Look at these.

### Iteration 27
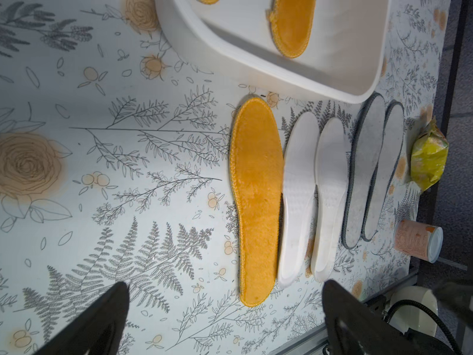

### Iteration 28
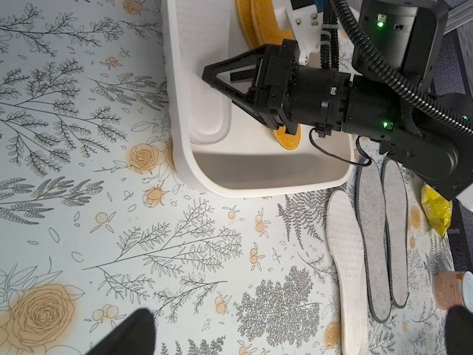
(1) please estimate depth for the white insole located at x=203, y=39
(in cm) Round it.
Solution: 35
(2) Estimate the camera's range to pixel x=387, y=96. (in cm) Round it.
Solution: 23
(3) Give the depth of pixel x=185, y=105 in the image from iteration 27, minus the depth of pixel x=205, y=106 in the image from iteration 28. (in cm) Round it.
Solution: -15
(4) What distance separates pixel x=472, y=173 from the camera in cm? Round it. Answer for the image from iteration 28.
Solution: 20
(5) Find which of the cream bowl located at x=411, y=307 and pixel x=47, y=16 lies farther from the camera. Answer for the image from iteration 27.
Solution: cream bowl located at x=411, y=307
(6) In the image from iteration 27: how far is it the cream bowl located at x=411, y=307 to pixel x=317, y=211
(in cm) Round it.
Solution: 36
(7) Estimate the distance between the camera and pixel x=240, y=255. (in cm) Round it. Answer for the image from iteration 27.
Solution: 24
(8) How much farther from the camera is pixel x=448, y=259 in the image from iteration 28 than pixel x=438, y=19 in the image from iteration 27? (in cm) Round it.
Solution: 15
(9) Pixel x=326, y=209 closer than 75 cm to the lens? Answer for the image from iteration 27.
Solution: yes
